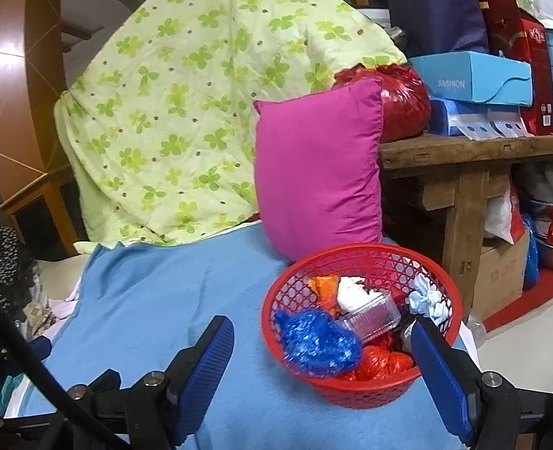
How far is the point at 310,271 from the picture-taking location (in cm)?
42.4

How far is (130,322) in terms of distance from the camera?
2.072 ft

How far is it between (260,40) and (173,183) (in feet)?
2.158

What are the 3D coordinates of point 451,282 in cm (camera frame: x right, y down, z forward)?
(21.5, 7.1, 31.0)

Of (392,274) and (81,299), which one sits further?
(81,299)

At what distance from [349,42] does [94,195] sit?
121.6 cm

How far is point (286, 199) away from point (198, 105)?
0.804 metres

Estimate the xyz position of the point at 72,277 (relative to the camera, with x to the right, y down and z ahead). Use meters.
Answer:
(-0.790, 0.183, 0.904)

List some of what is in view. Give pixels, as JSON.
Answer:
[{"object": "round red plastic mesh basket", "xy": [362, 327]}]

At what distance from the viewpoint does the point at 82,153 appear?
3.476ft

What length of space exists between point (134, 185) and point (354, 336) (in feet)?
3.646

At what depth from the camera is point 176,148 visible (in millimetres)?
1165

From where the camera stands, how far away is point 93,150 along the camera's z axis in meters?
1.100

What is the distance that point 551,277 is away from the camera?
0.790 m

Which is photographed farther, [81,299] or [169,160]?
[169,160]

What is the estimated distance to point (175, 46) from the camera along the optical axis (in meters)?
1.047

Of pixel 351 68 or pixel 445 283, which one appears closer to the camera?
pixel 445 283

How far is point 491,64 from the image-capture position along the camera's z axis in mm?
411
